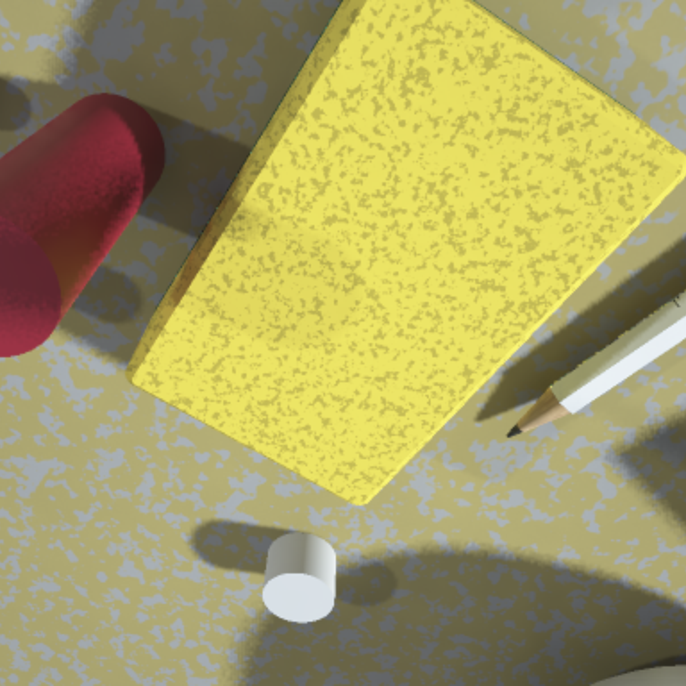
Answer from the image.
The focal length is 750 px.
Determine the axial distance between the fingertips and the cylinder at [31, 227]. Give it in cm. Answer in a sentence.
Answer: To be level with the cylinder at [31, 227], the gripper must still advance 2.4cm.
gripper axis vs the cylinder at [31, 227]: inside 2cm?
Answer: No
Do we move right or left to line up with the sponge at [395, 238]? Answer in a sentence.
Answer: To grasp the sponge at [395, 238], the jaws have to slide right.
